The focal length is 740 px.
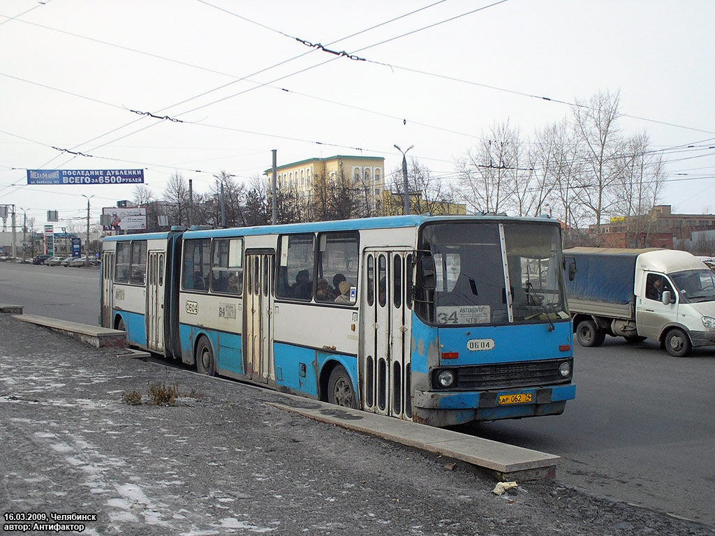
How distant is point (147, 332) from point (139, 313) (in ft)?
2.24

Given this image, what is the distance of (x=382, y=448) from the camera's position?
676cm

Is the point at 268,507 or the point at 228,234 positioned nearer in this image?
the point at 268,507

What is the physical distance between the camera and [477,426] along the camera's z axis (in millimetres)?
9625

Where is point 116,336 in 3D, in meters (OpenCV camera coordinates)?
(-4.54, 1.28, 13.85)

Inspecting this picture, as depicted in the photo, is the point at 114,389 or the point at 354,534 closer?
the point at 354,534

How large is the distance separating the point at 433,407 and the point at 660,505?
2.47 metres

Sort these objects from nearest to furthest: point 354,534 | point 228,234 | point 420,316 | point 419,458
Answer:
1. point 354,534
2. point 419,458
3. point 420,316
4. point 228,234

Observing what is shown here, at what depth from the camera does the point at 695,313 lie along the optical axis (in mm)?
16234

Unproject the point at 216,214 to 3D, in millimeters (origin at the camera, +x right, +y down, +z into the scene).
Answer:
(-8713, -3292, 45344)

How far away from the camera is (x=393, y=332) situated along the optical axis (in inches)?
335

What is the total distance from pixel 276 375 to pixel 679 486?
19.7 ft

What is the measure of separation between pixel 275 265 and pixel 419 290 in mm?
3698

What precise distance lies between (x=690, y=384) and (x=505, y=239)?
632 centimetres

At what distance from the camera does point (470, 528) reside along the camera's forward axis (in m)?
4.84

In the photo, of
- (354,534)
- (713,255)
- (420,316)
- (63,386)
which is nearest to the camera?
(354,534)

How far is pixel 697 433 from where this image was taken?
9.07 metres

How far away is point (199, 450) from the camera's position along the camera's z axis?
21.2ft

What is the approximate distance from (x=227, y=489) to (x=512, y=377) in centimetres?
400

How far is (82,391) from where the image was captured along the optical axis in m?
9.19

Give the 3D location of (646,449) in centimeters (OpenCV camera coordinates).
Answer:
(325, 205, 829)

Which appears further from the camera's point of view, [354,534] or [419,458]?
[419,458]

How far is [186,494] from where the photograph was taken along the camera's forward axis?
5215mm
